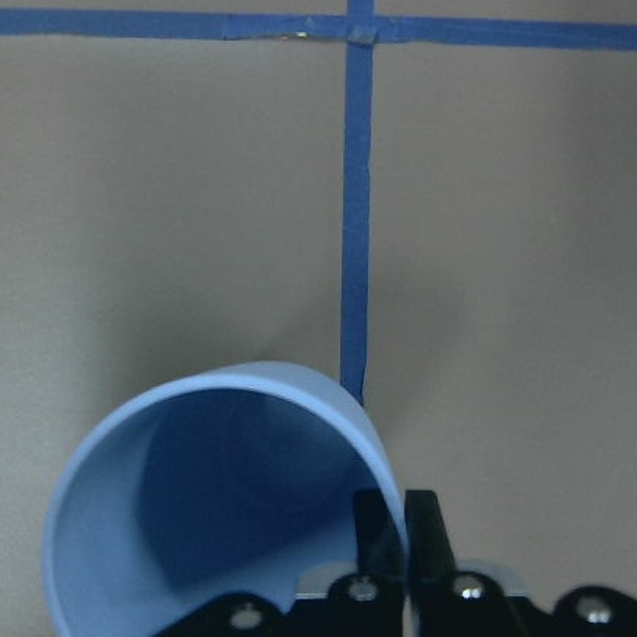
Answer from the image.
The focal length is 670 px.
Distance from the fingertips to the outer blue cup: 0.089 m.
